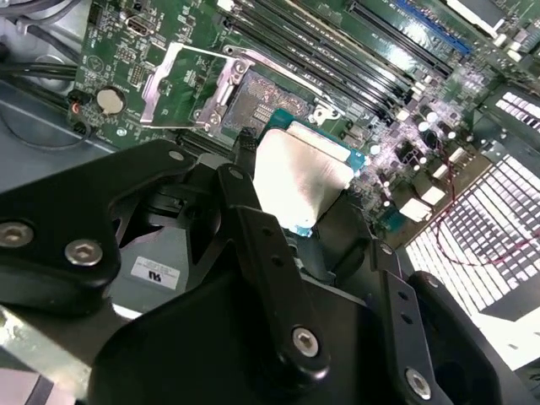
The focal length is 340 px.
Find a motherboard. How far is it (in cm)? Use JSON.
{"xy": [392, 76], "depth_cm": 24.8}
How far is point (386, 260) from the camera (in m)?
0.112
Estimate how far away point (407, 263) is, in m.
0.290
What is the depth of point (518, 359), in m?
0.498
